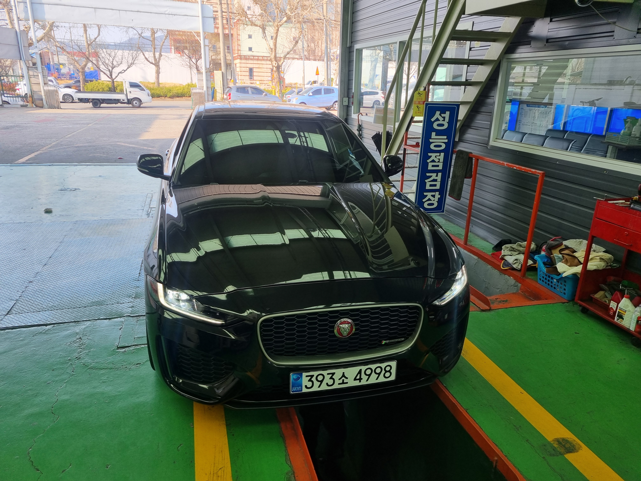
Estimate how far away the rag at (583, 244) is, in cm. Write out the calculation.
Edges: (563, 241), (604, 251)
Real size ≈ 35.7 cm
Size in pixels = √((604 - 563)² + (251 - 241)²) = 42 px
Focal length ≈ 480 px
Depth = focal length · real size / size in pixels = 480 · 35.7 / 42 = 408.0 cm
